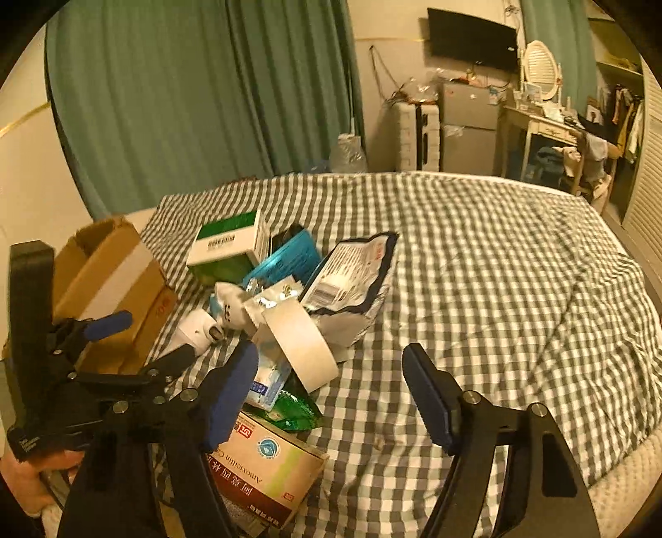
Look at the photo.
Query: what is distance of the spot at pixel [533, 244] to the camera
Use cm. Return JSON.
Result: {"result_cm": 29.3}
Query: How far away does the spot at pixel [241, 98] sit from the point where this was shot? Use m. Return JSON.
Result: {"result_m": 1.559}
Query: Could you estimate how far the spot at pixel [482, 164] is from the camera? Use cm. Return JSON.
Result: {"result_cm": 137.7}
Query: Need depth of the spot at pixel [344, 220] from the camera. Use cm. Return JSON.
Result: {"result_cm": 38.4}
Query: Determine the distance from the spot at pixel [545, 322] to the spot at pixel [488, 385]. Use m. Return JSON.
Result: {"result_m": 0.115}
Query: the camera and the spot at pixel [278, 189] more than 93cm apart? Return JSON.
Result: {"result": false}
